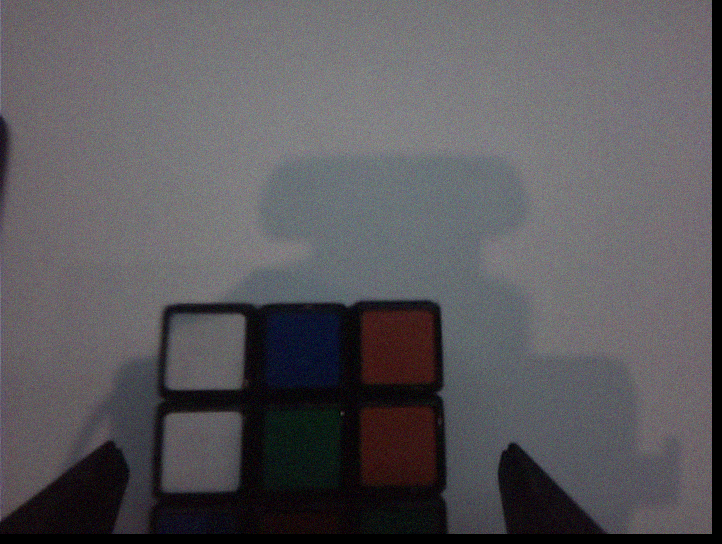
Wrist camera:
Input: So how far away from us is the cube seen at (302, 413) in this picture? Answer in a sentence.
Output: The estimated depth of the cube seen at (302, 413) from the camera is 10.1 cm.
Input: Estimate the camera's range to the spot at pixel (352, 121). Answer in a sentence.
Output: Seen from the camera, the spot at pixel (352, 121) lies at a depth of 17.0 cm.
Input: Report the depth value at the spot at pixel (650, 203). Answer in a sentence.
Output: The distance from the camera to the spot at pixel (650, 203) is 17.0 cm.
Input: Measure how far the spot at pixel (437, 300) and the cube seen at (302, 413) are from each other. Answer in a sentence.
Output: The estimated distance from the cube seen at (302, 413) to the spot at pixel (437, 300) is 7.5 cm.
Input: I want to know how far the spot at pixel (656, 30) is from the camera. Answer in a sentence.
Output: From the lens, the spot at pixel (656, 30) is about 17.8 cm away.
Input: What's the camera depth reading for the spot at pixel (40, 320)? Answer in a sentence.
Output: The camera sees the spot at pixel (40, 320) at a depth of 15.9 cm.
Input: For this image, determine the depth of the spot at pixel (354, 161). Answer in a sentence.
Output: The camera's distance to the spot at pixel (354, 161) comes out to 16.8 cm.
